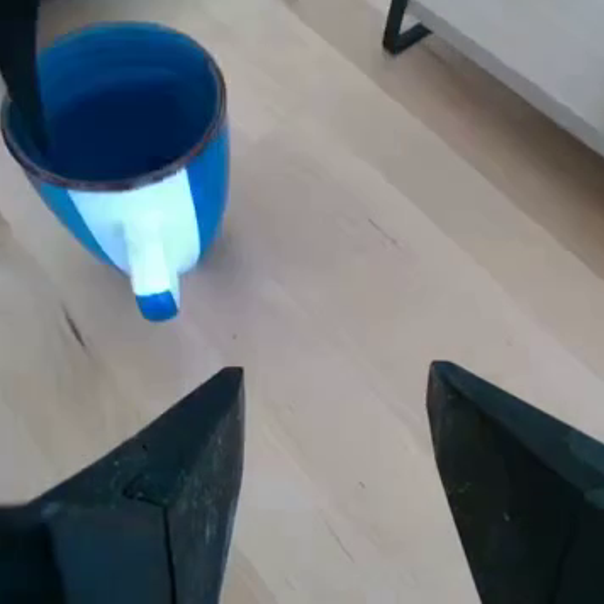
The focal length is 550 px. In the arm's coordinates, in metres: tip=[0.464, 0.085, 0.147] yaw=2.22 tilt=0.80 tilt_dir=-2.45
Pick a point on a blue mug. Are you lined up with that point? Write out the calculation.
Blue mug: pixel (121, 150)
Going straight down, the gripper lands at: (322, 487)
Error right in the image ~ -0.094 m
Error up in the image ~ 0.148 m
Image right, in the arm's axes = (cos(yaw), sin(yaw)) = (cos(2.22), sin(2.22)) = (-0.605, 0.797)
Image up, in the arm's axes = (-sin(yaw), cos(yaw)) = (-0.797, -0.605)
Move = error right * image right + error up * image up = -0.094 * (-0.605, 0.797) + 0.148 * (-0.797, -0.605) = (-0.061, -0.164) m
New position = tip + move = (0.464, 0.085) + (-0.061, -0.164) = (0.403, -0.079) m
Distance to move = sqrt((-0.061)**2 + (-0.164)**2) = 0.175 m
Lined up (within 0.02 m)? 0.175 >= 0.02, so no
